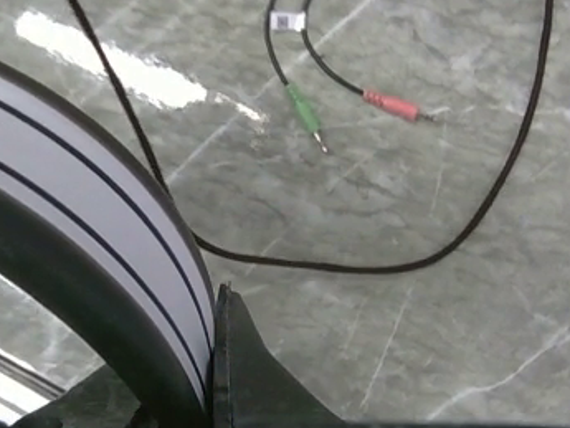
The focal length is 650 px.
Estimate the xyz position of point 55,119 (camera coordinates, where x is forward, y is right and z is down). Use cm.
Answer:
(9.1, -3.3, -1.3)

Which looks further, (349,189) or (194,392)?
(349,189)

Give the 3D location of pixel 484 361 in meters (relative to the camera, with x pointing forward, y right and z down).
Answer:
(0.398, 0.119, 0.088)

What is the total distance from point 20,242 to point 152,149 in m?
0.353

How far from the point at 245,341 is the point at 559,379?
34.1cm

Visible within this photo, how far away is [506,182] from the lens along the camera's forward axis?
40.5cm

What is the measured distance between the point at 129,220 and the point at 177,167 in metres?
0.329

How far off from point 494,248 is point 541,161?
60 millimetres

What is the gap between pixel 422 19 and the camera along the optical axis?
41.4cm

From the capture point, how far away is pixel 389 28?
41.4 cm

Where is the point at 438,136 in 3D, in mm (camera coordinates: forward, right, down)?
(408, 93, -47)

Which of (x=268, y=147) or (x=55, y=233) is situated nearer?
(x=55, y=233)

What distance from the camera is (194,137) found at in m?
0.415

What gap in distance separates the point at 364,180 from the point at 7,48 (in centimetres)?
25.3

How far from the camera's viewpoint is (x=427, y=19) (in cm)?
41.4

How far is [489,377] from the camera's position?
0.397m

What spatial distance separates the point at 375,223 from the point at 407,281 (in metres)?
0.040

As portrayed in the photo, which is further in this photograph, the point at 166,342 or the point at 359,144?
the point at 359,144

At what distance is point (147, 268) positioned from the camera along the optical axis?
0.087 m

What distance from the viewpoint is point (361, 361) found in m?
0.401

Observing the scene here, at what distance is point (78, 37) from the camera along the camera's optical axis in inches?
16.64
